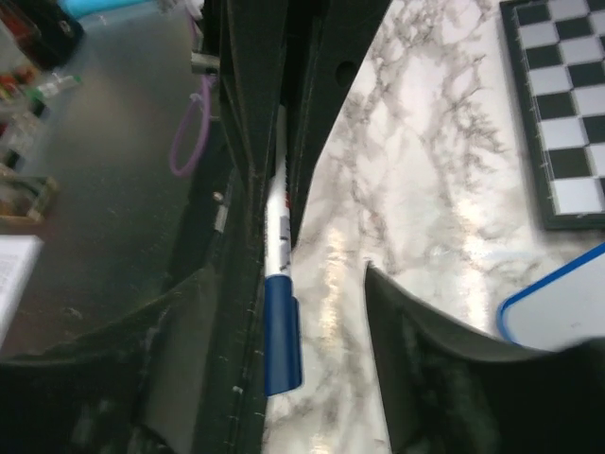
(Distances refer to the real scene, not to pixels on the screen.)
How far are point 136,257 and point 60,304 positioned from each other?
12.3 centimetres

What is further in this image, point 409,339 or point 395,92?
point 395,92

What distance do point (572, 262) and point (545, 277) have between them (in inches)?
0.85

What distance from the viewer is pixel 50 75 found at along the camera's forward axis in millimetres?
757

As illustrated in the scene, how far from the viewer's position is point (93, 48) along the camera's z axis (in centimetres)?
75.1

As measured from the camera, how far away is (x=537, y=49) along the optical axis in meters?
0.42

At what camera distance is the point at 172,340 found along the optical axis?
9.9cm

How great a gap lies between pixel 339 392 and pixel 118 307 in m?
0.29

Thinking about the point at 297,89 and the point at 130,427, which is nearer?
the point at 130,427

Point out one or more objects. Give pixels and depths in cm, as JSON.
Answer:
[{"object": "whiteboard", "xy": [567, 303], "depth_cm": 26.7}, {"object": "blue cap", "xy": [282, 331], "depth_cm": 12.6}]

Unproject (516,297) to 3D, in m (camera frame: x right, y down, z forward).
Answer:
(0.171, 0.055, 0.297)

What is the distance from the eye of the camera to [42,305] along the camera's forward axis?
0.50m

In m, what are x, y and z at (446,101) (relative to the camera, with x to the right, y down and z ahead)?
(0.173, -0.155, 0.450)

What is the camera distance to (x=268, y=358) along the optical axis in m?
0.12

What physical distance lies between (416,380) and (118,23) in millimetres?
925

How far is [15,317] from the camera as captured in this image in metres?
0.50

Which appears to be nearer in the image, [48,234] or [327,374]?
[327,374]

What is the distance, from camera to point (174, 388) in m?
0.10
